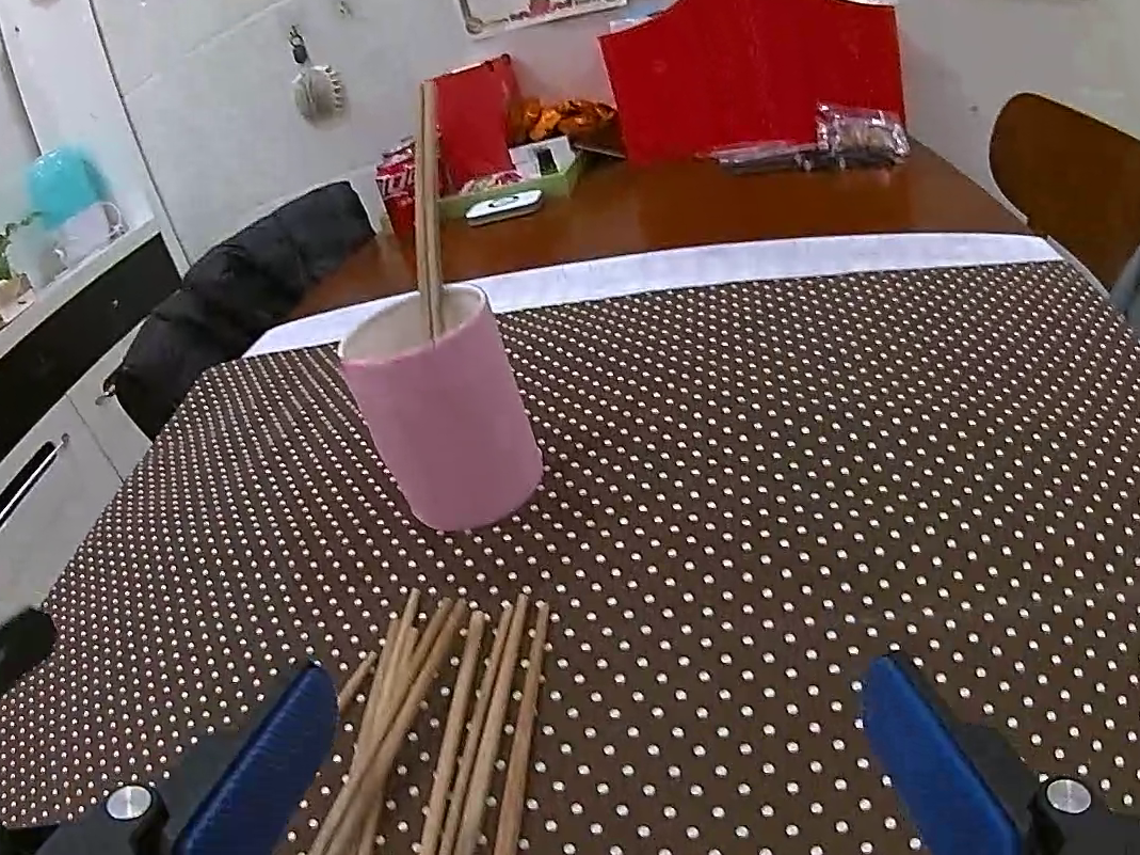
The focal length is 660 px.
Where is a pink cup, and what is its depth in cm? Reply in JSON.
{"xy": [445, 412], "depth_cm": 30.4}
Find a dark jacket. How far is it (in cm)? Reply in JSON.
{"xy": [250, 282], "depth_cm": 75.1}
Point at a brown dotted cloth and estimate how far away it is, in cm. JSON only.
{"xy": [795, 479], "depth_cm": 32.0}
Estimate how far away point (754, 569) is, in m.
0.284
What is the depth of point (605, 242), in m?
0.631
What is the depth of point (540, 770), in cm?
23.5
